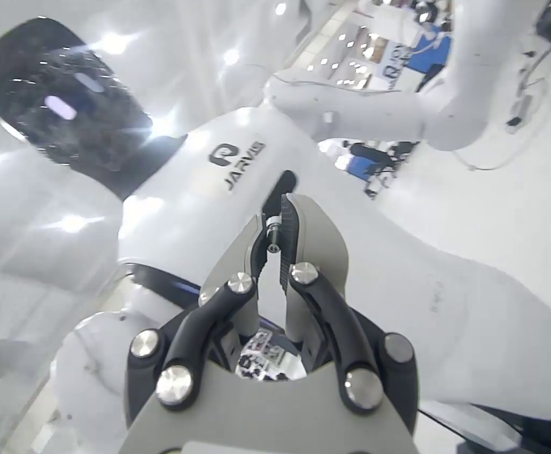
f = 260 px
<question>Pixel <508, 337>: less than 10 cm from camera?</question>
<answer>no</answer>
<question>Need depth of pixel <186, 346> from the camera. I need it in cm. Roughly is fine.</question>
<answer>about 7 cm</answer>
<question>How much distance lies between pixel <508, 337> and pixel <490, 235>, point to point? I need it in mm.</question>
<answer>about 1929 mm</answer>
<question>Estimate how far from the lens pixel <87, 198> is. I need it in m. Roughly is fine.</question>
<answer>about 3.68 m</answer>
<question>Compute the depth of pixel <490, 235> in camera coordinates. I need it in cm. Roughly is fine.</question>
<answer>about 180 cm</answer>
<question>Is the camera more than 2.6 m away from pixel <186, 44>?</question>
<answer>yes</answer>
